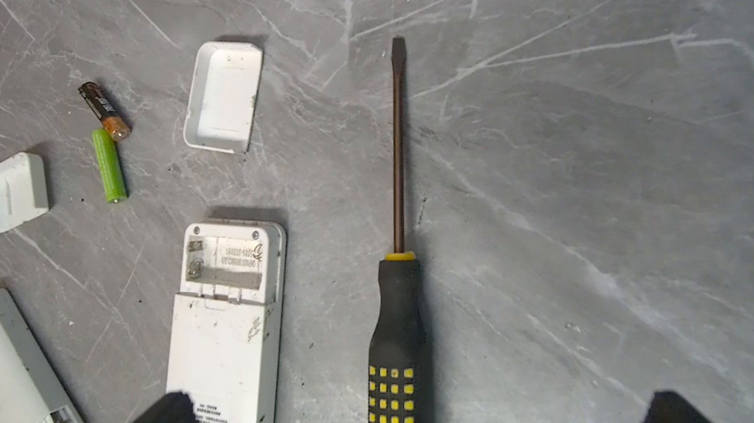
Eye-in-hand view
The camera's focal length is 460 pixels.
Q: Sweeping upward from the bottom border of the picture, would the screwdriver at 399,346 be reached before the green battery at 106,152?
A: yes
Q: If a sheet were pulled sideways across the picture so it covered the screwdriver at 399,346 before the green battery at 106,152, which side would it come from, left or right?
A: right
